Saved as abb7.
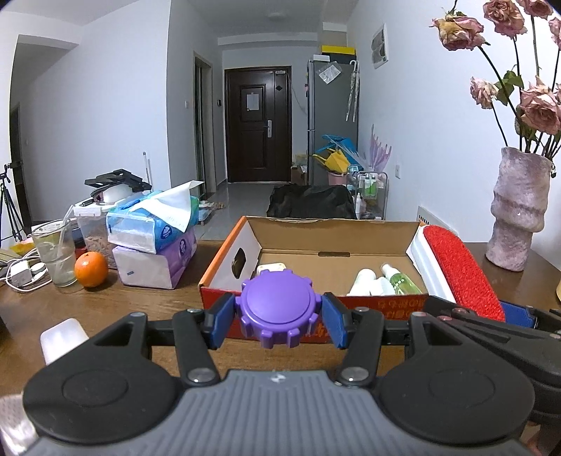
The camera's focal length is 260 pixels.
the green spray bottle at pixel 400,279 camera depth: 33.5 cm
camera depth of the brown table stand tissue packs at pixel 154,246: 33.5 cm
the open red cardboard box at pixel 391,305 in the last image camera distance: 24.2 cm
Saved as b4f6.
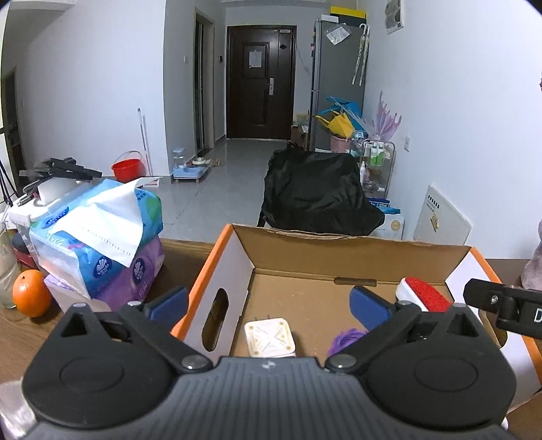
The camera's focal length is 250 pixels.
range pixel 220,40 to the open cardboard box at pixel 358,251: 430.7 cm
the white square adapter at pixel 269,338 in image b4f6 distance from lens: 20.3 cm
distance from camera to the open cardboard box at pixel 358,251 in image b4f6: 28.9 cm
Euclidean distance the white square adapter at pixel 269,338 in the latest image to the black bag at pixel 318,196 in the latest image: 115.0 cm
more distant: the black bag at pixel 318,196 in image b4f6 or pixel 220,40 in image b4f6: pixel 220,40 in image b4f6
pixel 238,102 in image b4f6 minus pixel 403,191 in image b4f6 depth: 252.4 cm
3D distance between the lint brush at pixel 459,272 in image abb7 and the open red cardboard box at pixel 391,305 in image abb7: 9.3 cm
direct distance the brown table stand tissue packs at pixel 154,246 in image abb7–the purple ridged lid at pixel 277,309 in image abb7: 26.1 cm
